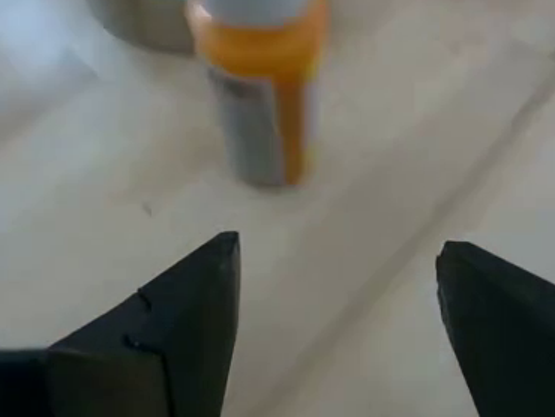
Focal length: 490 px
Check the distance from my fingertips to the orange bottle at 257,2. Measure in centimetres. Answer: around 6.0 centimetres
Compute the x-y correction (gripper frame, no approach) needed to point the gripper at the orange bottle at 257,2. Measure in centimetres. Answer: left by 2.0 centimetres and up by 5.4 centimetres
